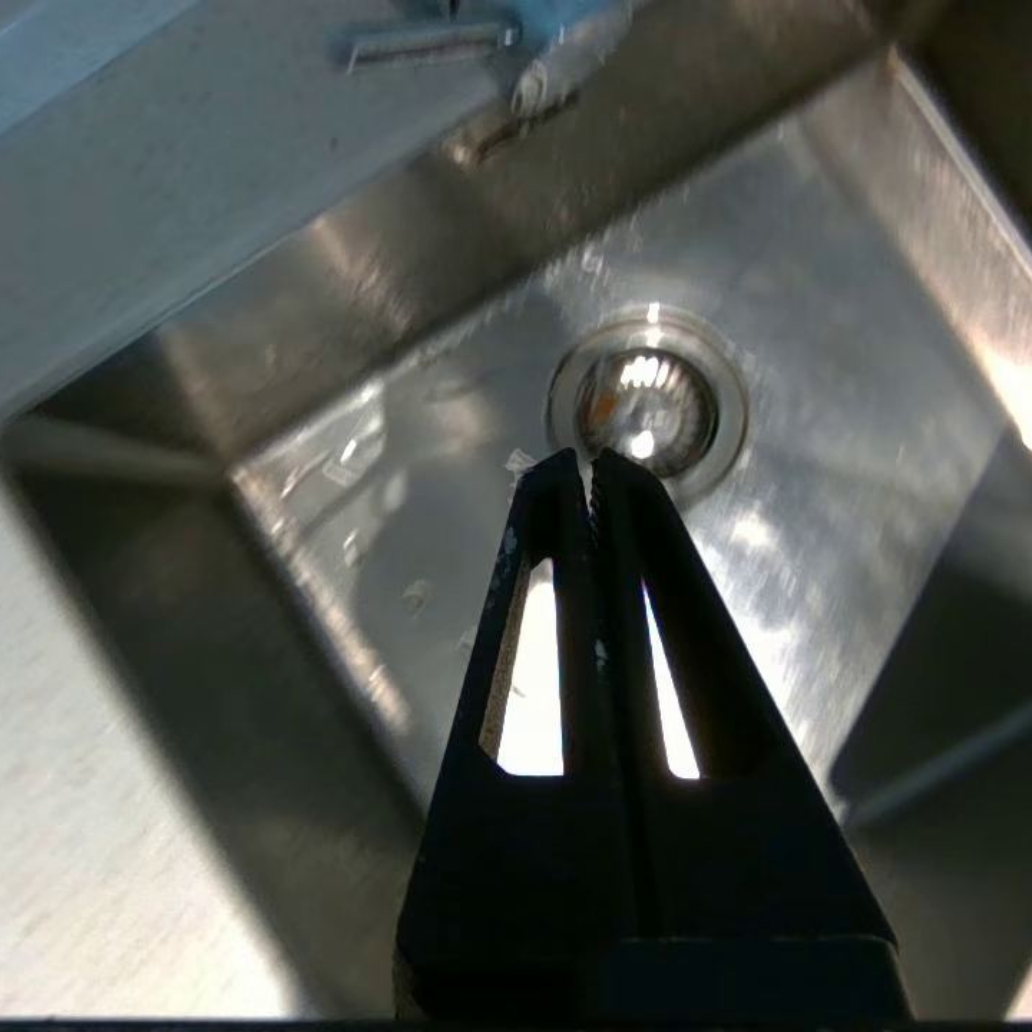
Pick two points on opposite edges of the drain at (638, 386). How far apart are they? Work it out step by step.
Physical size ≈ 12.0 cm
Edge pixels: (566, 356), (744, 432)
Apparent size = √((744 − 566)² + (432 − 356)²) = 194 px
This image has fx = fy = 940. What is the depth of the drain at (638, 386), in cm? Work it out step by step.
Depth = focal length × physical size / apparent size = 940 × 12.0 / 194 = 58.1 cm
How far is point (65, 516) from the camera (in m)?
0.409
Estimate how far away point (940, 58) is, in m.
0.518
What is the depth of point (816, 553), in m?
0.567
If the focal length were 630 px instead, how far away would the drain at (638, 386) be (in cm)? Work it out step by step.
Depth = focal length × physical size / apparent size = 630 × 12.0 / 194 = 39.0 cm
